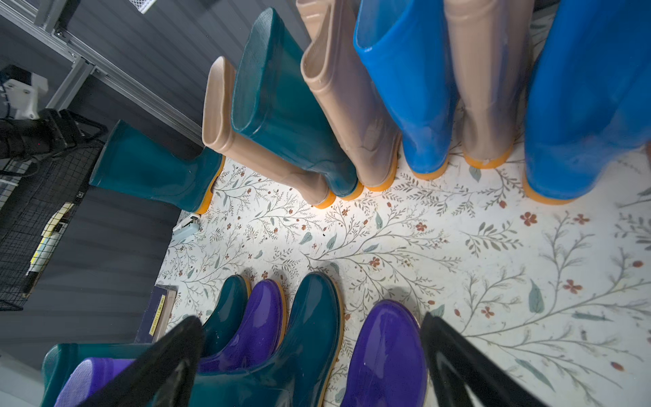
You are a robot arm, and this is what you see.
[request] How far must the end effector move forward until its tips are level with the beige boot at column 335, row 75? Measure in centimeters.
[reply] 16.9
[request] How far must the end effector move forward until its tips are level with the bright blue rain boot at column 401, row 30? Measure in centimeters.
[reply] 14.0
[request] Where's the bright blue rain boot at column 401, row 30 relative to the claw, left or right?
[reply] right
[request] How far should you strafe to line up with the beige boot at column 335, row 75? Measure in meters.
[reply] right by 0.017
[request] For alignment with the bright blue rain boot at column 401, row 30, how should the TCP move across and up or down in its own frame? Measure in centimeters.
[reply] right by 6.2; up by 11.7
